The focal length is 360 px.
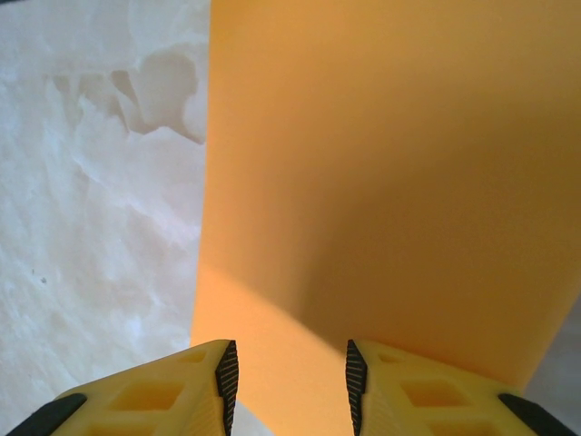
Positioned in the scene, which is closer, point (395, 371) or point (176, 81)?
point (395, 371)

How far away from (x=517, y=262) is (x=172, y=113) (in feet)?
0.348

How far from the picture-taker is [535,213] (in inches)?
2.91

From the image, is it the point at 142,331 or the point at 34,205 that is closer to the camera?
the point at 142,331

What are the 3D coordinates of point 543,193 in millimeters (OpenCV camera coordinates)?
(52, -6, 72)

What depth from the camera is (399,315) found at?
9.3 centimetres

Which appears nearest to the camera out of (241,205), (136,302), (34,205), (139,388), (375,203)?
(139,388)

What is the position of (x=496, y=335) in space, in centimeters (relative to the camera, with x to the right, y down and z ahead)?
(4.8, 2.6, 8.2)

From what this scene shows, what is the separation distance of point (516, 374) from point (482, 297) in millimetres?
19

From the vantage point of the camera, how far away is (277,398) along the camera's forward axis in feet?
0.396

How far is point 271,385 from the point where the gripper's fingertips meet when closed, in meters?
0.035

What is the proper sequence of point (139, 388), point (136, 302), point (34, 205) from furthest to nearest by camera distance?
point (34, 205), point (136, 302), point (139, 388)

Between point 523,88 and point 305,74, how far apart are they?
0.160ft

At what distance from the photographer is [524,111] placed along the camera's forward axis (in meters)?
0.071

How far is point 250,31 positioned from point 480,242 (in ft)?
0.261

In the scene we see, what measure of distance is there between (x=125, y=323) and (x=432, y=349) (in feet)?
0.419

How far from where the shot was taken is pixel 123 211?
0.140 metres

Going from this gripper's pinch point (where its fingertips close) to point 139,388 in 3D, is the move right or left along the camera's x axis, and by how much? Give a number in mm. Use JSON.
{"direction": "left", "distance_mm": 30}

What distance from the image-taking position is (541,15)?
0.066 meters

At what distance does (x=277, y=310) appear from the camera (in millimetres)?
112

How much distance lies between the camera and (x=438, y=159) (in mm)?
81

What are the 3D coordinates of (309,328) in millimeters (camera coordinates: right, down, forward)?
(6, 32, 108)

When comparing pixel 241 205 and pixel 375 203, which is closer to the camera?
pixel 375 203

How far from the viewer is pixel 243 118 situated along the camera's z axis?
0.103m

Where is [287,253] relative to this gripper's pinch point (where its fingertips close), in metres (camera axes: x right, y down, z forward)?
(-0.002, -0.026, 0.012)

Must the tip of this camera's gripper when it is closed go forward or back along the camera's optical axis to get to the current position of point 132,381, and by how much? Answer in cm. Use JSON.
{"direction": "back", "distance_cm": 2.4}

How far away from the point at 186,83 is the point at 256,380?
0.332ft
